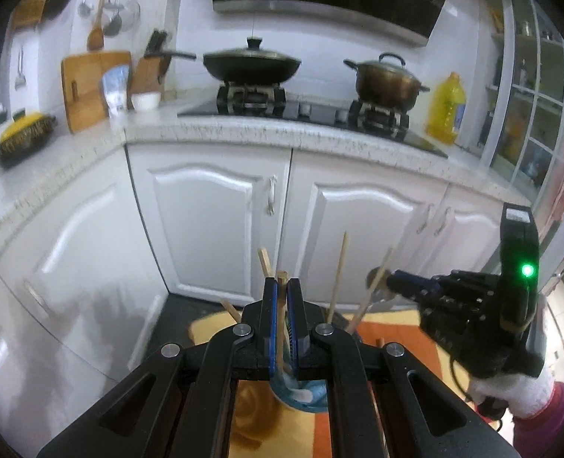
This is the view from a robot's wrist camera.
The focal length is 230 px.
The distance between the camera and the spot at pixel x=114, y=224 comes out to 50 cm.
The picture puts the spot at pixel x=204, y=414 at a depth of 4 cm.
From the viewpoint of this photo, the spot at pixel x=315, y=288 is 79 cm away.
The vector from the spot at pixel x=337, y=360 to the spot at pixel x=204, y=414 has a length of 4 cm.
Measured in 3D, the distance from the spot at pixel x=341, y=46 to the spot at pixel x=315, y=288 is 101 cm.
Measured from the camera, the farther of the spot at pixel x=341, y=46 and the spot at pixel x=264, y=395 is the spot at pixel x=341, y=46.
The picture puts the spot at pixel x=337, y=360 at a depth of 6 cm.
